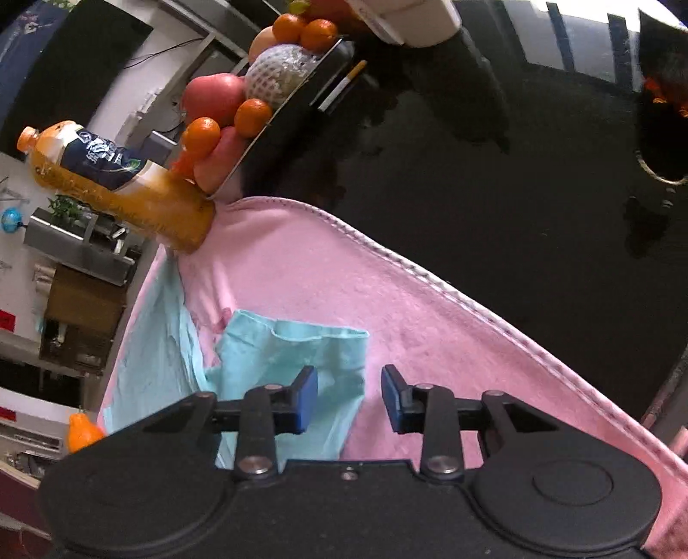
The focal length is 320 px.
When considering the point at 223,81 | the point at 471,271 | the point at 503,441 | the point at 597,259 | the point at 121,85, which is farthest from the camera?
the point at 121,85

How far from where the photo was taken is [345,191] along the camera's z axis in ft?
0.763

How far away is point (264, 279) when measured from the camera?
0.256m

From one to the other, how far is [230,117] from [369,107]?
147mm

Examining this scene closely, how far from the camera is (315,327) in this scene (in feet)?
0.654

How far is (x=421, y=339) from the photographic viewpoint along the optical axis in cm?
16.1

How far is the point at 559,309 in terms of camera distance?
12.3 cm

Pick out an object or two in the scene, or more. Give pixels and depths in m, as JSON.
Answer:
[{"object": "pink cloth", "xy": [422, 310], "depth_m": 0.165}]

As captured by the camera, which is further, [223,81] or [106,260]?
[106,260]

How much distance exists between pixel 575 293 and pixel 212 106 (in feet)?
1.142

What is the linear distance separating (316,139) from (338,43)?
11.8 cm

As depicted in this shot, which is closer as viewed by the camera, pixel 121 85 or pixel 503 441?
pixel 503 441

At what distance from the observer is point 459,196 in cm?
17.3

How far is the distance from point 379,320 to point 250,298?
128mm

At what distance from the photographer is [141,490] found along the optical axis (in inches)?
1.61

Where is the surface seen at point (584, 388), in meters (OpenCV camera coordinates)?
(0.099, 0.039, 0.106)

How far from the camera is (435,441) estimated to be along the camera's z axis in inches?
2.52

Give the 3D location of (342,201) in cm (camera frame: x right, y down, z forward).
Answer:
(-0.7, -7.1, 23.1)
